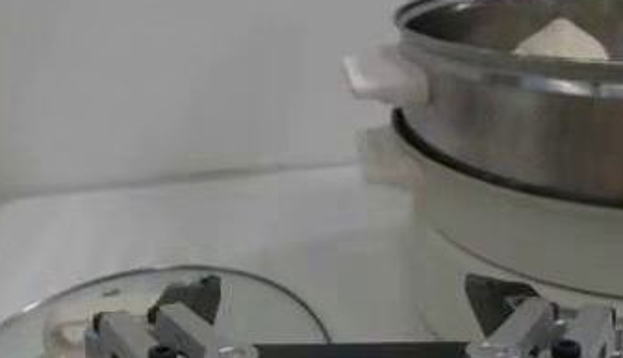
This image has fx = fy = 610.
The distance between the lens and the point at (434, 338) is 43.9 cm.
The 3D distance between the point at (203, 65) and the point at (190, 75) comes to 1.8 cm.
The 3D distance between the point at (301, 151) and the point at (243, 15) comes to 17.0 cm.
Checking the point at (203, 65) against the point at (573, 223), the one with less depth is the point at (573, 223).
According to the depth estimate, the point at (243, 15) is 65.2 cm from the camera.
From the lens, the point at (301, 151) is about 72.0 cm away.
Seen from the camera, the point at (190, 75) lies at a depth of 67.4 cm.
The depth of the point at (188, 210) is 64.5 cm.
